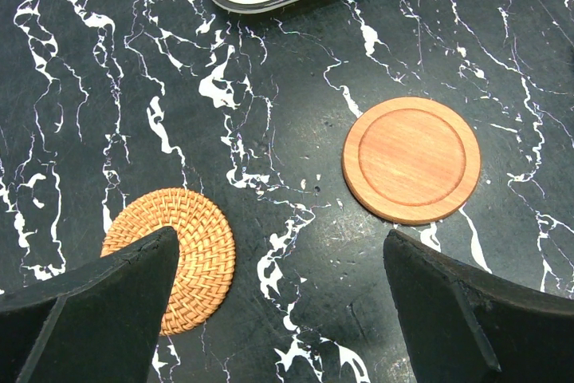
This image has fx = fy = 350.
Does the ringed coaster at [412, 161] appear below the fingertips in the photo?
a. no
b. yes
a

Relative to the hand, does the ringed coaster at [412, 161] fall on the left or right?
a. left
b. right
b

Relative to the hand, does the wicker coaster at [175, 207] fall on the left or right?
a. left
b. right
a

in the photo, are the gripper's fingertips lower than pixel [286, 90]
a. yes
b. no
a

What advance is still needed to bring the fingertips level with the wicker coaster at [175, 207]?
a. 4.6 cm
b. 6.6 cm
b

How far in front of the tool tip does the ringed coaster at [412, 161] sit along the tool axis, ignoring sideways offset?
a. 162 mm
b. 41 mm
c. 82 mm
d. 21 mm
c

